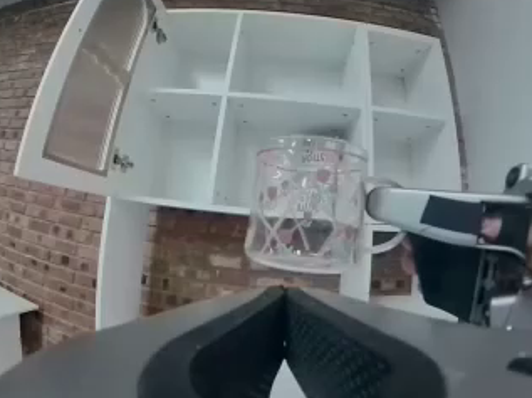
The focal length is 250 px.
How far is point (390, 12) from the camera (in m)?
1.215
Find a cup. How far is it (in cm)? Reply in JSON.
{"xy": [307, 204], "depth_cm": 15.8}
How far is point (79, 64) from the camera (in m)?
0.446
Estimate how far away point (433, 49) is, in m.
0.794
